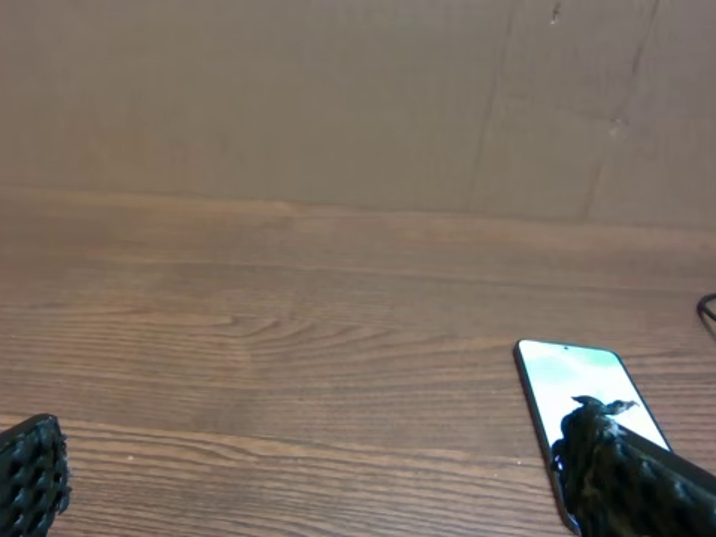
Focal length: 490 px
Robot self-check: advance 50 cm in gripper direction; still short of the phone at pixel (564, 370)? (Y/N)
N

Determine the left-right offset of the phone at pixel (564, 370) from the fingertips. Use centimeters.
right: 19.3

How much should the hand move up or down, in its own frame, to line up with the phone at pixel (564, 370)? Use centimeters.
down: 14.9

